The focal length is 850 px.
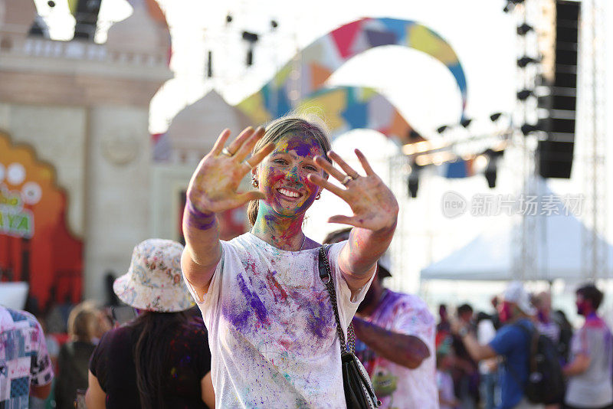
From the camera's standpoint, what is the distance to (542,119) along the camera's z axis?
1319 centimetres

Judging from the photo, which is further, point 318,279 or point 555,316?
point 555,316

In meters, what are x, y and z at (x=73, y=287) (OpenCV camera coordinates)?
(-4.38, 1.56, 16.02)

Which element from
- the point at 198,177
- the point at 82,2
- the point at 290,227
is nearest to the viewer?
the point at 198,177

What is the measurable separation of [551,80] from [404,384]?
1029 centimetres

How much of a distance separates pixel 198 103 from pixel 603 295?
1247cm

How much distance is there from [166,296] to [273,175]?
1375 millimetres

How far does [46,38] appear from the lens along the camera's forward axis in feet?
51.9

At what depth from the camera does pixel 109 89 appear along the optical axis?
1658cm

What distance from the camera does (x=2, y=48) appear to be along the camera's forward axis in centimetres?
1585

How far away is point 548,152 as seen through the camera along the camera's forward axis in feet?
42.5

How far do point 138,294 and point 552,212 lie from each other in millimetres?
11207

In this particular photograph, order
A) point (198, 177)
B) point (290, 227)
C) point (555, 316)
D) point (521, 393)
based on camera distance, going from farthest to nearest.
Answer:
1. point (555, 316)
2. point (521, 393)
3. point (290, 227)
4. point (198, 177)

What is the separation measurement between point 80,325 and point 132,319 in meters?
2.21

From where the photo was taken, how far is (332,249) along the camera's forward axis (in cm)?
230

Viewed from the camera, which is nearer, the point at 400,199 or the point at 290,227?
the point at 290,227

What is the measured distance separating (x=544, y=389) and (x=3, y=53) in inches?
503

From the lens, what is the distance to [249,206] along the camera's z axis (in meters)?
2.51

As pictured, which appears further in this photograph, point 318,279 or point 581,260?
point 581,260

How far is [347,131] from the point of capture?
18672 mm

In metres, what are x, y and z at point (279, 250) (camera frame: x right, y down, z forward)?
(-0.07, 0.12, 2.27)

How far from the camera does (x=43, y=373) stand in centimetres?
396

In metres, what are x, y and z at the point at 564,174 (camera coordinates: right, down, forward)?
(3.91, -0.46, 12.93)
